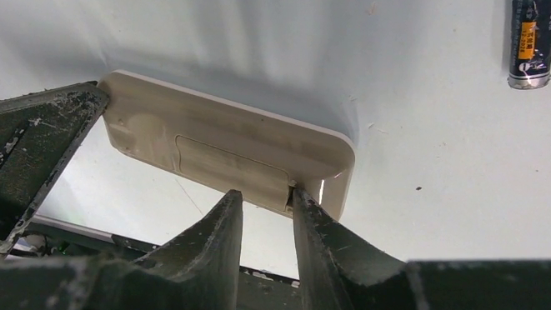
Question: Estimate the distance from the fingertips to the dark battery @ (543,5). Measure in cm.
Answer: 10.7 centimetres.

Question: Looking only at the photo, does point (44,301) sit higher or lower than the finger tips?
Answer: Lower.

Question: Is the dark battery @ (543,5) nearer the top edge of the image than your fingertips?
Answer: Yes.

